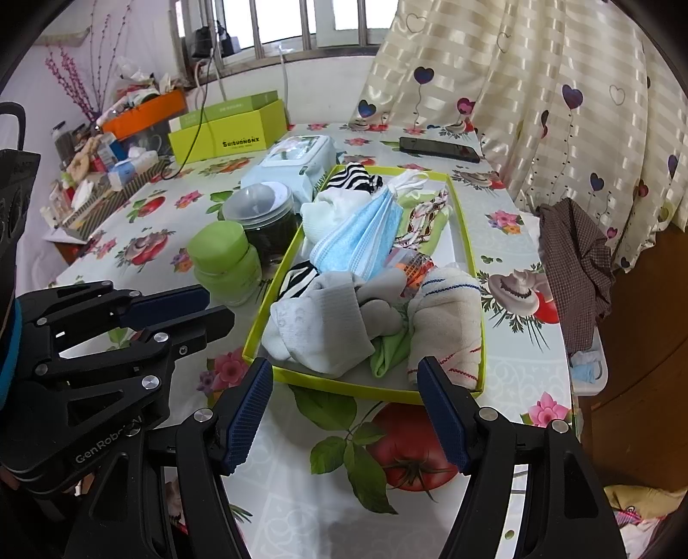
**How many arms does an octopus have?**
Eight arms

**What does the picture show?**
Black robotic grippers are in front of a table with a floral and vegetable-print cover, where a shallow box holds socks and a face mask among jars and other boxes.

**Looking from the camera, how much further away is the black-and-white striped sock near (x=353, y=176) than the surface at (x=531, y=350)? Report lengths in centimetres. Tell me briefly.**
Close to 9.2 centimeters.

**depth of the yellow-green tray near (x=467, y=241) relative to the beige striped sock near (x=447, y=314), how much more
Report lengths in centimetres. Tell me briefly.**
7.1 centimeters, approximately.

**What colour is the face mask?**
The face mask is light blue.

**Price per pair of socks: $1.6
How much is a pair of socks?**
$1.6

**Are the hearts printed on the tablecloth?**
No, the hearts are printed on the curtain.

